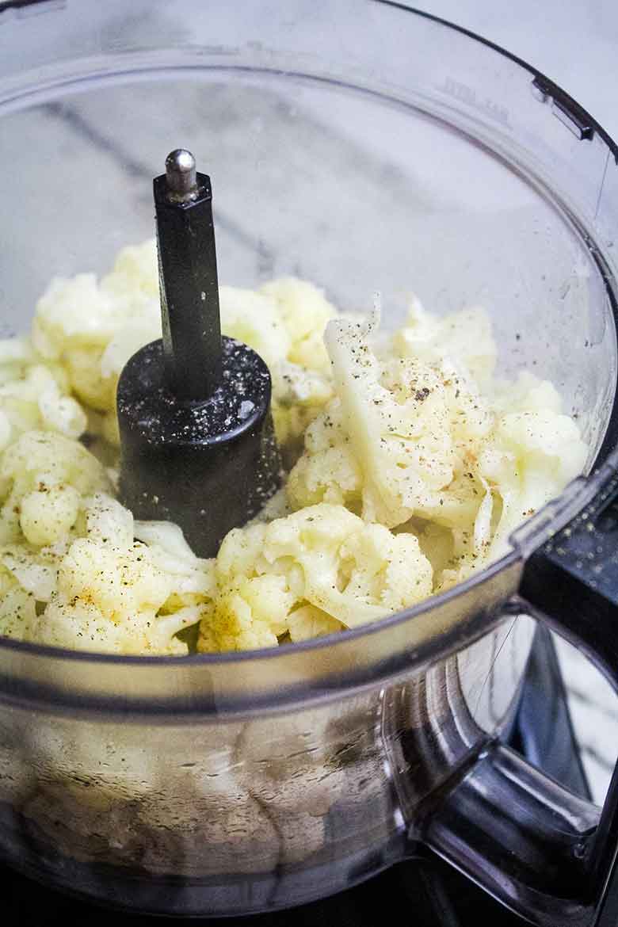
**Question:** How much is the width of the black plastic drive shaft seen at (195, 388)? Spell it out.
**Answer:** four centimetres

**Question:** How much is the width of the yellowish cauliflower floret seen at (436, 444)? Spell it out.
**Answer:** six centimetres

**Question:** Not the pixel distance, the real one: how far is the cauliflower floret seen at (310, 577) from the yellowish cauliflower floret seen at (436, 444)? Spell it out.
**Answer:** five centimetres

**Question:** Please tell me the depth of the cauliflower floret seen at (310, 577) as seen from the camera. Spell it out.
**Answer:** forty-two centimetres

